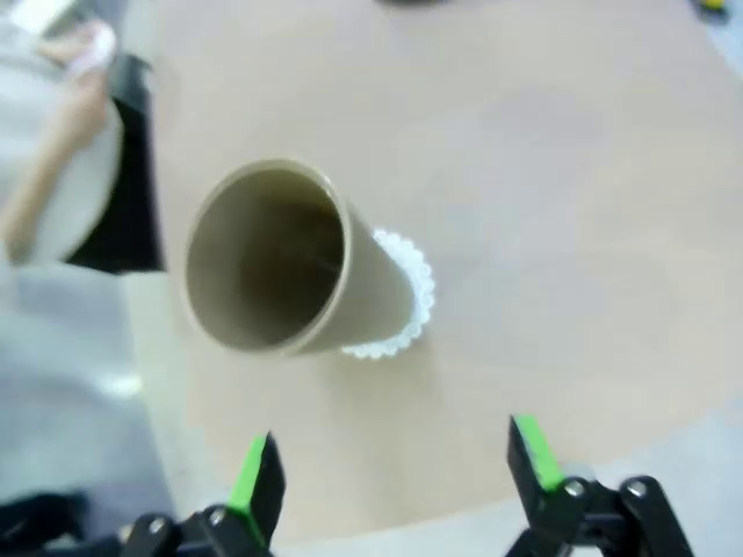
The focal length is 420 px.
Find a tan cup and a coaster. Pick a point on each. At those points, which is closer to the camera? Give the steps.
Tan cup: pixel (290, 275), depth ≈ 27.3 cm
Coaster: pixel (419, 316), depth ≈ 30.7 cm
Depths: 27.3 < 30.7
Closer: tan cup
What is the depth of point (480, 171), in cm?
31.0
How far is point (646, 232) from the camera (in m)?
0.265
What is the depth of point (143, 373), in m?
1.503
